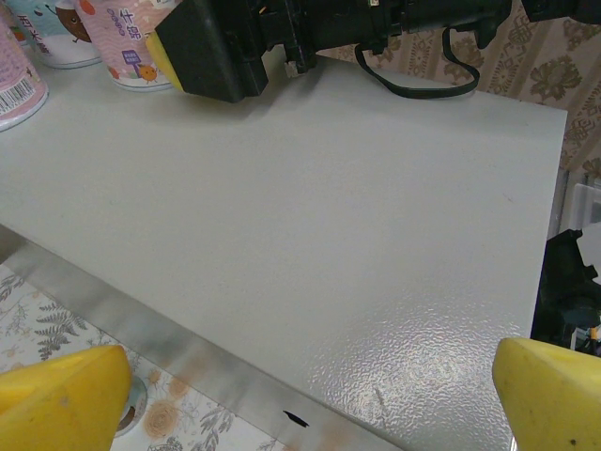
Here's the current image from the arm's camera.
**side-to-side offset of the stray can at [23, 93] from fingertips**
18.3 cm to the left

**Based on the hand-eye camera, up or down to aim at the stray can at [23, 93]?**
Up

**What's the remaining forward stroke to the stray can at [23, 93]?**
About 17.8 cm

